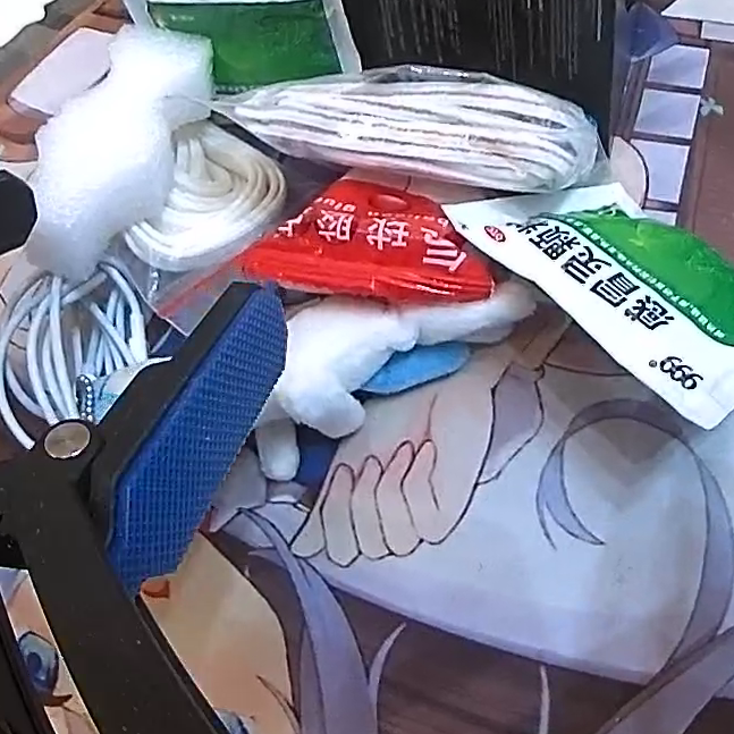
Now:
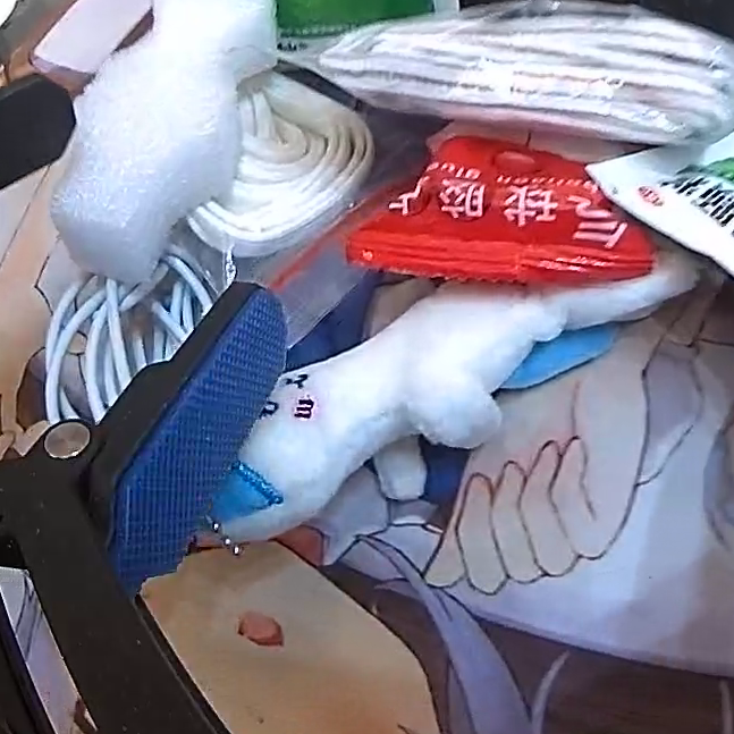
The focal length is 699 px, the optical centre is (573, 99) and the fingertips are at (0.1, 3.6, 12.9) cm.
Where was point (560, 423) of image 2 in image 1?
[417, 426]
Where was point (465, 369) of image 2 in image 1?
[329, 368]
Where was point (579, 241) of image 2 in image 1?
[426, 265]
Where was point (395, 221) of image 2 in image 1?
[280, 242]
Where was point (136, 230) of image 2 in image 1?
[81, 237]
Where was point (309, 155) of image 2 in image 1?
[232, 193]
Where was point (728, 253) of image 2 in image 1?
[556, 283]
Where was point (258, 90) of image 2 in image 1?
[194, 136]
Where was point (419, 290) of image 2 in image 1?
[301, 301]
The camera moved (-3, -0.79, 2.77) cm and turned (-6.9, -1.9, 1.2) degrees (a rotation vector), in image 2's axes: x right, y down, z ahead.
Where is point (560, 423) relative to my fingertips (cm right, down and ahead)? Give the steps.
In image 1: (417, 426)
Lens distortion: too large to triangulate
Depth by eye ≈ 14.4 cm
Right of the camera ≈ -0.3 cm
Down from the camera ≈ 7.2 cm
From the fingertips = (right, down, depth) − fingertips = (-0.3, 7.2, 14.4) − (0.1, 3.6, 12.9) = (-0.4, 3.6, 1.5) cm
Is that point where the fingertips would close? no
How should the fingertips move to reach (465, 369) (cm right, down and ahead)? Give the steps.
In image 1: (329, 368)
Lens distortion: too large to triangulate
Depth by eye ≈ 12.7 cm
Right of the camera ≈ -2.1 cm
Down from the camera ≈ 5.2 cm
From the fingertips = (right, down, depth) − fingertips = (-2.1, 5.2, 12.7) − (0.1, 3.6, 12.9) = (-2.2, 1.6, -0.2) cm
Is that point where the fingertips would close? maybe
